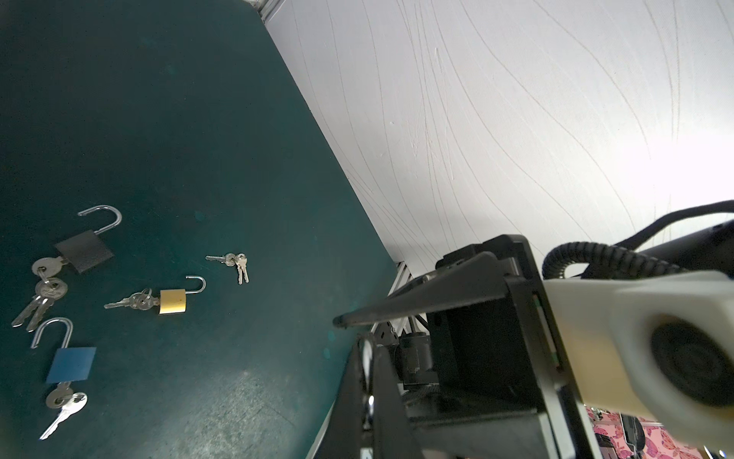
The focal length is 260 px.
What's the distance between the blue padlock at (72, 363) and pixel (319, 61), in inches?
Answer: approx. 26.4 inches
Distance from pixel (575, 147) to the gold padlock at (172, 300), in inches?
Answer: approx. 27.9 inches
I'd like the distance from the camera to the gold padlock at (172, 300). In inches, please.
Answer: approx. 11.2 inches
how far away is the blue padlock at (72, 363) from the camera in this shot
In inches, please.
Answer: approx. 8.5 inches
